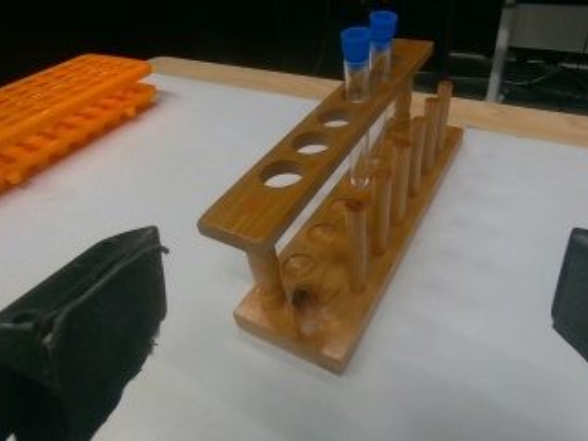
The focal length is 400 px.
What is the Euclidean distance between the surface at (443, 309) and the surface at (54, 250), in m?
0.280 m
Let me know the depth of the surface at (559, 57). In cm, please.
174.5 cm
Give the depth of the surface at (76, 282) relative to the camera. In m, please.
0.067 m
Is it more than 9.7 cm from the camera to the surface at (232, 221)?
Yes
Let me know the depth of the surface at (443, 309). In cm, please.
22.1 cm
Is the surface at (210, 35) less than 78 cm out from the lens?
No
